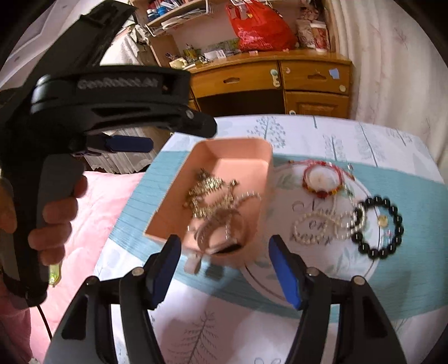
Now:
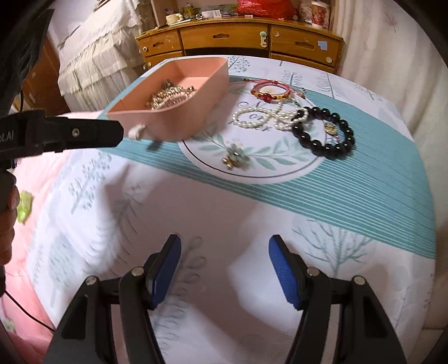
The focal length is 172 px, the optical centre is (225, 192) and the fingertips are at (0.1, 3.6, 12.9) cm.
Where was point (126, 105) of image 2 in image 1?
[163, 215]
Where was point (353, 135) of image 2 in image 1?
[401, 222]
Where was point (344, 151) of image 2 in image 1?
[394, 247]
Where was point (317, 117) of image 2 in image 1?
[370, 207]
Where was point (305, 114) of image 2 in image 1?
[363, 216]
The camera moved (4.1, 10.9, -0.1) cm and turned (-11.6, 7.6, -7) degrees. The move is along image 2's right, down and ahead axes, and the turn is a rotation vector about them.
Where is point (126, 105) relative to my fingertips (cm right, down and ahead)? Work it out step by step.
Match in image 1: (163, 215)
Lens distortion: too large to triangulate
Depth by eye ≈ 20.4 cm
Right of the camera ≈ -15.0 cm
Down from the camera ≈ -13.3 cm
From the fingertips = (right, down, depth) - fingertips = (-15.0, -13.3, 20.4) - (0.1, 3.6, 12.9) = (-15.1, -16.9, 7.5) cm
Would closing now pinch that exact spot? no
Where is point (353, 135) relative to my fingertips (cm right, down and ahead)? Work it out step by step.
Match in image 1: (401, 222)
Lens distortion: too large to triangulate
Depth by eye ≈ 16.7 cm
Right of the camera ≈ 16.6 cm
Down from the camera ≈ -7.4 cm
From the fingertips = (right, down, depth) - fingertips = (16.6, -7.4, 16.7) - (0.1, 3.6, 12.9) = (16.5, -11.0, 3.8) cm
Would closing now pinch that exact spot? no
